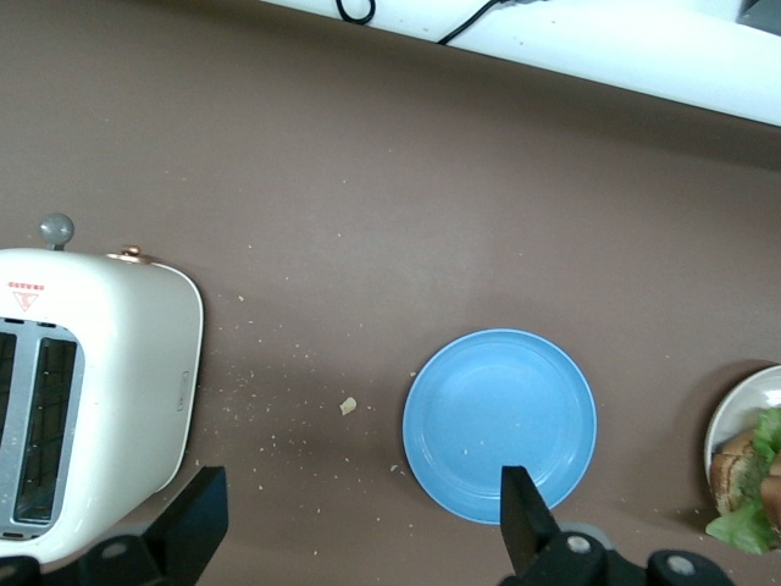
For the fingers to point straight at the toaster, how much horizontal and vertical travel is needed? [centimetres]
left: 19.3; up: 2.6

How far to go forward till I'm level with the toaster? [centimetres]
16.4

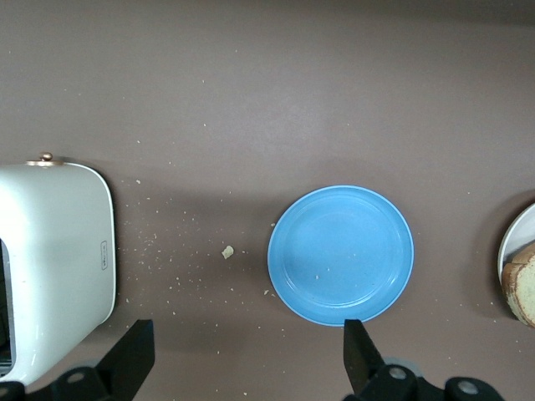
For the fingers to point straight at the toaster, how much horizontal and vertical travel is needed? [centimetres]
left: 20.8; up: 4.2

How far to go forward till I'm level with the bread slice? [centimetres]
25.7

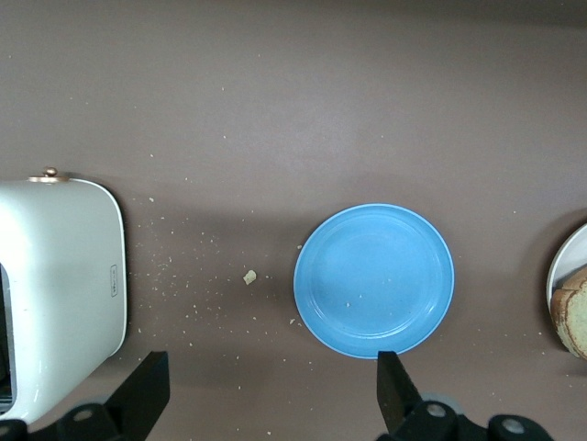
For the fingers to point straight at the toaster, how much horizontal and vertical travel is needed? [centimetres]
left: 20.7; up: 3.9

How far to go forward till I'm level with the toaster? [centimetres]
16.6

